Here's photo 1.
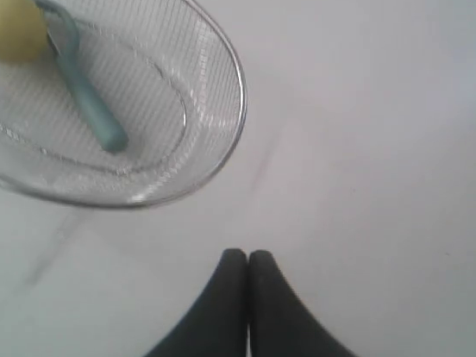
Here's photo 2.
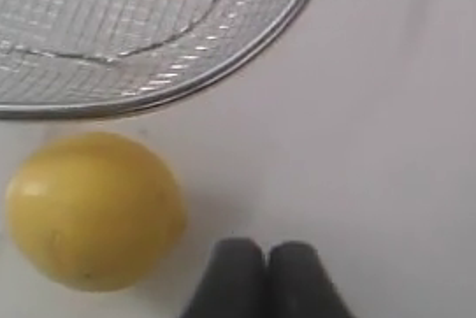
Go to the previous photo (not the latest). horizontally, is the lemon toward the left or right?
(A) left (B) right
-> A
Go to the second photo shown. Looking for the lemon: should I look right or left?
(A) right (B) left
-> B
